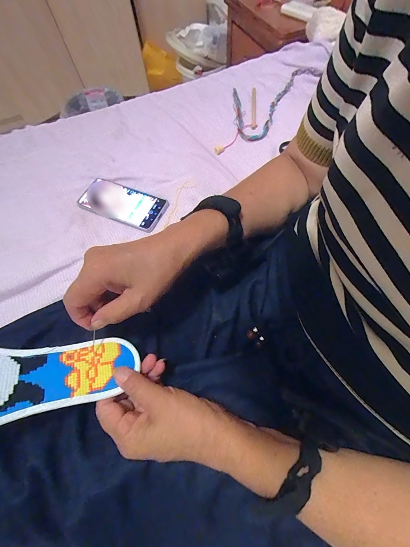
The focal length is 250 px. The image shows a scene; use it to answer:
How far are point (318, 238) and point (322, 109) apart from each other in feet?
0.415

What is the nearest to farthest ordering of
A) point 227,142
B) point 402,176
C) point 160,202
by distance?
point 402,176 < point 160,202 < point 227,142

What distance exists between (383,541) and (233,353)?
0.179 meters

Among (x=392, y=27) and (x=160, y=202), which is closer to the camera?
(x=392, y=27)

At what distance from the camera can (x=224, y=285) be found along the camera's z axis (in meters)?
0.304

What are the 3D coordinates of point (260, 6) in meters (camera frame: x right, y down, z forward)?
(0.198, -0.951, 0.908)

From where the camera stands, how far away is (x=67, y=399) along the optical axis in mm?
222

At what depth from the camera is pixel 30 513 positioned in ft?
0.739

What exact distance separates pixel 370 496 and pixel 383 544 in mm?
24

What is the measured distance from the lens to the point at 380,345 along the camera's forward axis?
7.39 inches

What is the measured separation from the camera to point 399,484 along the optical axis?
189 millimetres

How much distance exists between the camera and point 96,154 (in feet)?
1.782

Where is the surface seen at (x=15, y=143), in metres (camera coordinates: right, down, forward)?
(-0.428, -0.294, 0.574)

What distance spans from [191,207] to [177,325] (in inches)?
10.34

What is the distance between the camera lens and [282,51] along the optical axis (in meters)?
0.739

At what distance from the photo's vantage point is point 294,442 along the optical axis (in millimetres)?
216

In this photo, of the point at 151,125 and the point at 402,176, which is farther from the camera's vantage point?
the point at 151,125

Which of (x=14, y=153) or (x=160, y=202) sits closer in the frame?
(x=160, y=202)

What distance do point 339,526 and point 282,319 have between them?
0.532 ft

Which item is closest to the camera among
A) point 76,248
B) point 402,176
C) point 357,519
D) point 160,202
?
point 402,176

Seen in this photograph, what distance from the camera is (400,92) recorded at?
147mm

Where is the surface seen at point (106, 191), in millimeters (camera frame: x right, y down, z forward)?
(-191, -160, 494)

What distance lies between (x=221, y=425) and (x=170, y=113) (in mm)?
674
